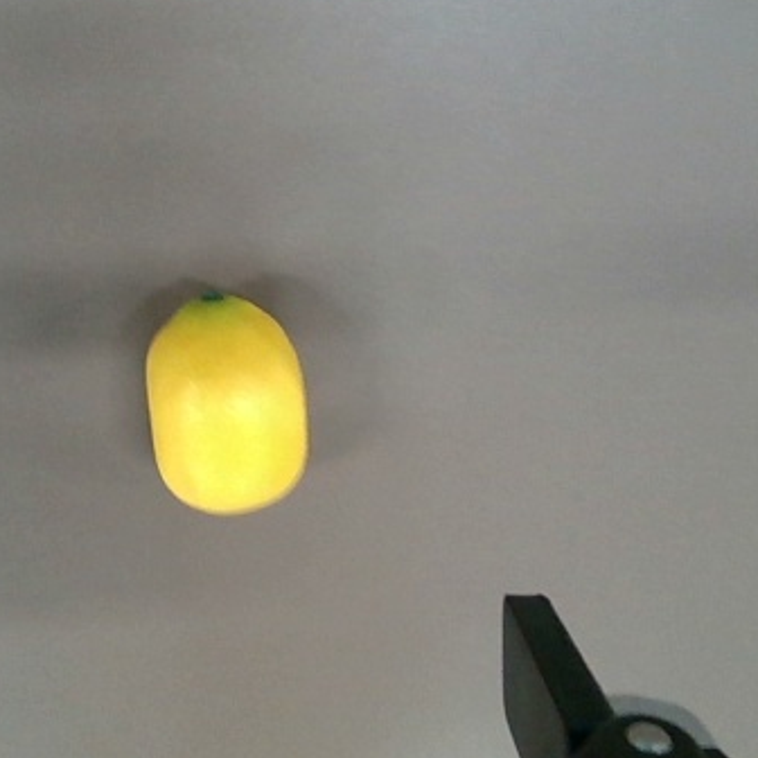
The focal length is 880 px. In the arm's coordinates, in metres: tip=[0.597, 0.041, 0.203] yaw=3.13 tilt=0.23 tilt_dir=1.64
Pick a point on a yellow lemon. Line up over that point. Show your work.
Yellow lemon: at (224, 375)
Going straight down, the gripper lands at: (260, 271)
Offset right in the picture ≈ -0.013 m
Offset up in the picture ≈ -0.022 m
Picture right, in the arm's axes = (cos(yaw), sin(yaw)) = (cos(3.13), sin(3.13)) = (-1.000, 0.012)
Picture up, in the arm's axes = (-sin(yaw), cos(yaw)) = (-0.012, -1.000)
Move = offset right × picture right + offset up × picture up = -0.013 × (-1.000, 0.012) + (-0.022) × (-0.012, -1.000) = (0.013, 0.022) m
Goal = tip + move = (0.597, 0.041) + (0.013, 0.022) = (0.610, 0.063) m
Length of the move = √(0.013² + 0.022²) = 0.026 m
Already lined up (within 0.02 m)? 0.026 ≥ 0.02, so no
